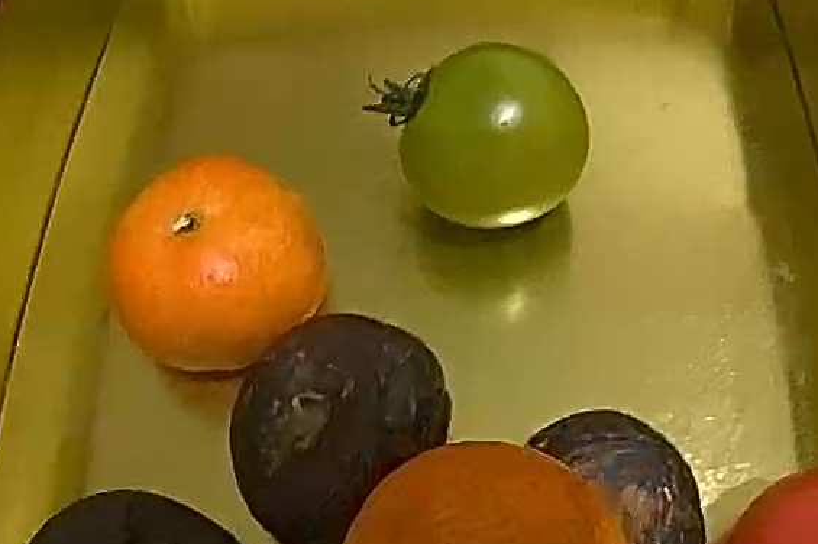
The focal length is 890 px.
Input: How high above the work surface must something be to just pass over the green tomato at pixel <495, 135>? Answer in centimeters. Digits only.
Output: 3
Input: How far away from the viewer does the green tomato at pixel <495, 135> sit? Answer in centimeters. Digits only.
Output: 16
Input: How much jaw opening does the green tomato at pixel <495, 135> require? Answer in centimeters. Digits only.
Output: 4
